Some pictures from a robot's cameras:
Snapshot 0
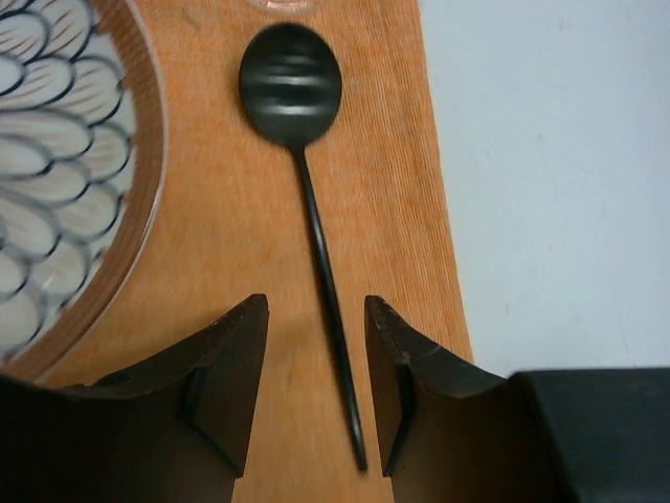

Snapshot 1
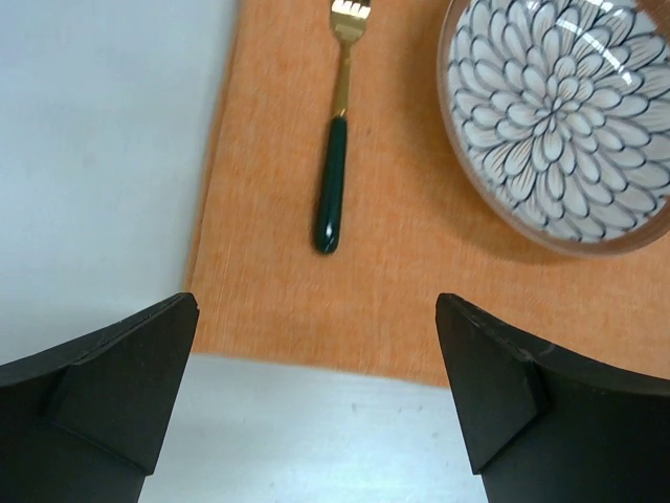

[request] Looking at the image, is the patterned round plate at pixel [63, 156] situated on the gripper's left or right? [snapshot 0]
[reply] Left.
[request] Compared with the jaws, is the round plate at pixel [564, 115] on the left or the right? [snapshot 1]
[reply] Right.
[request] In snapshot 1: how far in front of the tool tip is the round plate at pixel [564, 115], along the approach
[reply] ~6.7 inches.
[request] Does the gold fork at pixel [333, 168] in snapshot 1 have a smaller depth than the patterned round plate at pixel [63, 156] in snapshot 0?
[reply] No.
